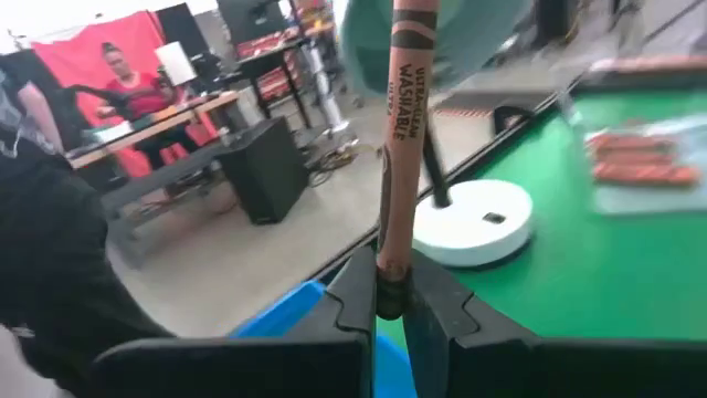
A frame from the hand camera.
How far from the camera would you say the spot at (126, 161) is? Answer in feet. A rough figure will do. I'd estimate 8 feet.
From where the camera is, is the spot at (281, 124) the more distant one compared to the spot at (463, 222)? Reply YES or NO. YES.
I need the actual distance from the spot at (188, 94) to the spot at (86, 18), not the on-screen one. Answer in feet. A rough figure will do. Looks like 4 feet.
Please report the distance between the lens and the spot at (208, 231). Answer in feet. A rough figure will do. 9 feet from the camera.
How far do you reckon the spot at (126, 161) is from the spot at (154, 232)? Answer in feet. A rough figure will do. I'd say 2 feet.
Does the spot at (154, 232) or the spot at (188, 94) sit farther from the camera? The farther one is the spot at (154, 232).
